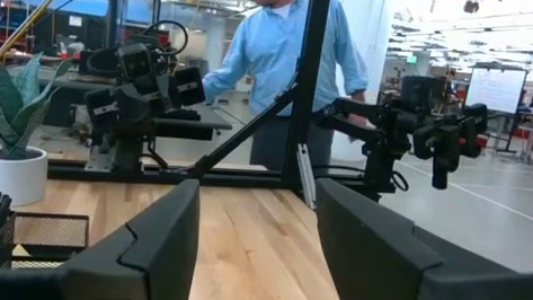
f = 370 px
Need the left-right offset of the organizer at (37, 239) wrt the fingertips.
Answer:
Best guess: 22.7 cm to the left.
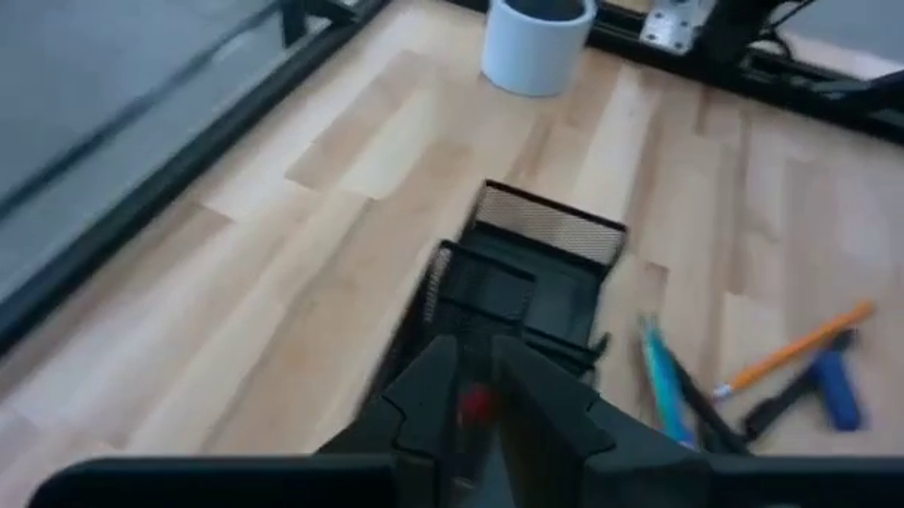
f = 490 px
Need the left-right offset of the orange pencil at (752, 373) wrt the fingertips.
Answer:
Best guess: 20.2 cm to the right.
